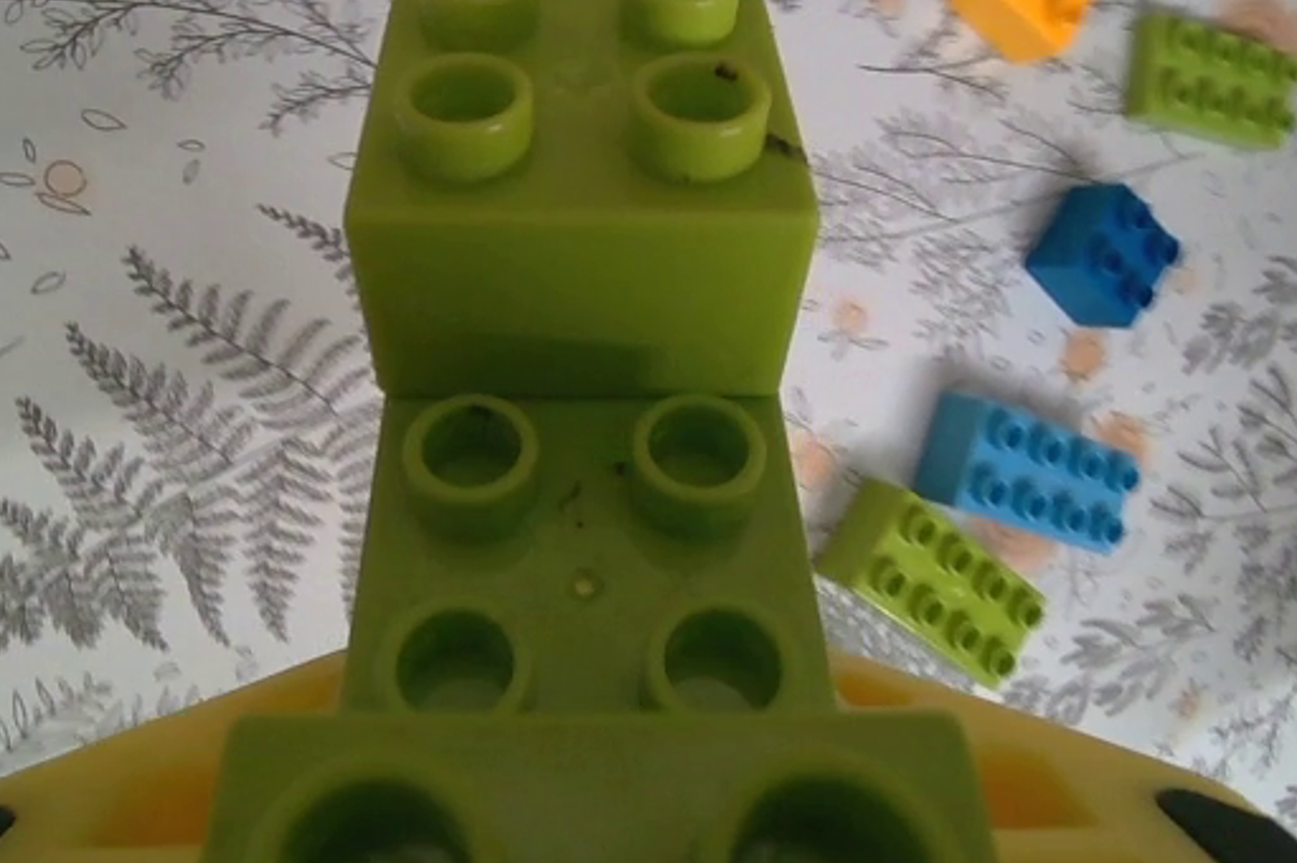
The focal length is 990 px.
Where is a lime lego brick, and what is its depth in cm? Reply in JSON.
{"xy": [894, 552], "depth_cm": 26.4}
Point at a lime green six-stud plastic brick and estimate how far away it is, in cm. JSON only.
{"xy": [447, 826], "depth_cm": 4.9}
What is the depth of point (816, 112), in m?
0.267
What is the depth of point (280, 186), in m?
0.218
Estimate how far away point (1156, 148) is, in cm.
31.5
